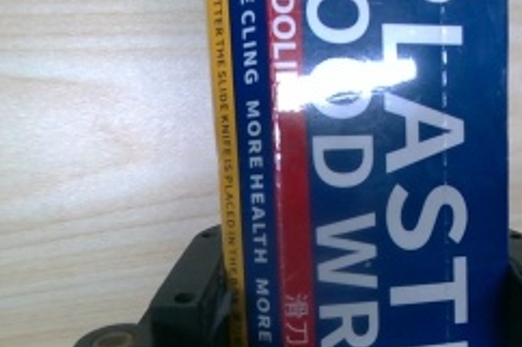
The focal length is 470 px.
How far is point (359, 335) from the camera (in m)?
0.076
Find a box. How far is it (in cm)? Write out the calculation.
Pixel: (359, 54)
Edges: (223, 228), (505, 228)
Size in the image = 505 - 223 = 282 px
True size ~ 4.8 cm
Depth = focal length * true size / size in the image = 470 * 4.8 / 282 = 8.0 cm
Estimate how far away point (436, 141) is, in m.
0.076
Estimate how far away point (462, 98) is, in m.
0.076
